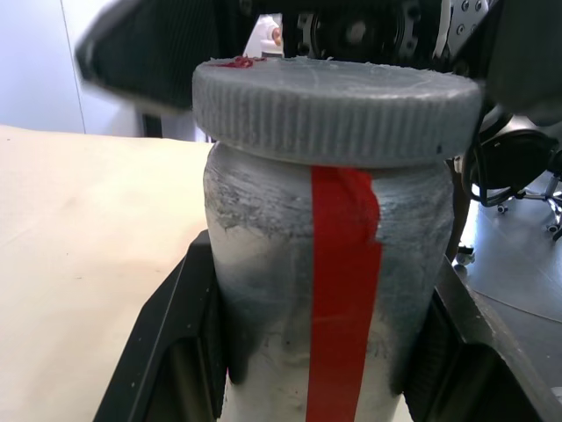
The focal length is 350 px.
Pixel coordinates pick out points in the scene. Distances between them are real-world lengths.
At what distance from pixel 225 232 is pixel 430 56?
9.5 centimetres

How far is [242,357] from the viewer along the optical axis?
6.8 centimetres

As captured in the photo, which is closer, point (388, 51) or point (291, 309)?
point (291, 309)

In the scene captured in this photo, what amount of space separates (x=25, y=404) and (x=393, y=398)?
0.650 ft

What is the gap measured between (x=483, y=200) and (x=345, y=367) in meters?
0.299

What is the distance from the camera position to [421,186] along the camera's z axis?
0.186 feet

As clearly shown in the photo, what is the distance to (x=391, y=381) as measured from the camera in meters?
0.068

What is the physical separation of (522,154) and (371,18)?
23.2 centimetres

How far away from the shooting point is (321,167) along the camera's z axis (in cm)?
5.4

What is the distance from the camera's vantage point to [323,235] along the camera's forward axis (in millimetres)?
54

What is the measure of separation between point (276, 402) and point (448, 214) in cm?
4.8

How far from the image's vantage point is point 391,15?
0.108m

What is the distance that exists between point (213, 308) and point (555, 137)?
1.020ft

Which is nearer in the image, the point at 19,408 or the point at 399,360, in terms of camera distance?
the point at 399,360

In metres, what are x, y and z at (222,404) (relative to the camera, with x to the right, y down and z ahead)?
(-0.013, 0.043, 0.077)

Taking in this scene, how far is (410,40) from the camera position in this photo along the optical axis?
0.110m

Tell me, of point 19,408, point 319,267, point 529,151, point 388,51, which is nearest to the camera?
point 319,267

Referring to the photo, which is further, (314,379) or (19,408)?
(19,408)

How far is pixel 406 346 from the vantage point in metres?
0.064

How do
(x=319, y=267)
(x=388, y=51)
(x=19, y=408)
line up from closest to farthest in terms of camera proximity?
(x=319, y=267), (x=388, y=51), (x=19, y=408)

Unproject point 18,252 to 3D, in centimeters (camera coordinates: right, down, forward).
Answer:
(-22.8, 3.5, 30.0)

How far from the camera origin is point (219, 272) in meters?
0.066

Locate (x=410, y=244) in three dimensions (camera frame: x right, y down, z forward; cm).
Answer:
(2.1, 0.5, 5.6)
